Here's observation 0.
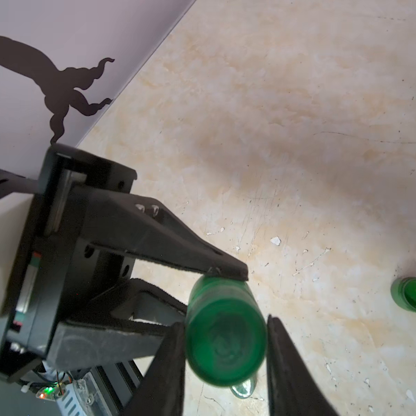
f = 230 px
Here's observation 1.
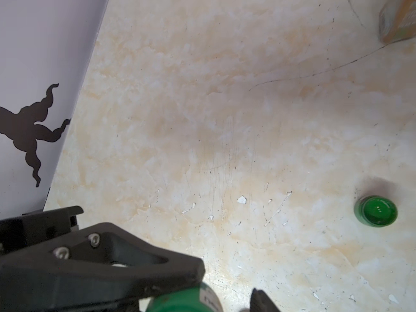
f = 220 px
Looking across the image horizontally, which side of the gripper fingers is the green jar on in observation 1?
Right.

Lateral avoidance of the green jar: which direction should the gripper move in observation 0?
Left.

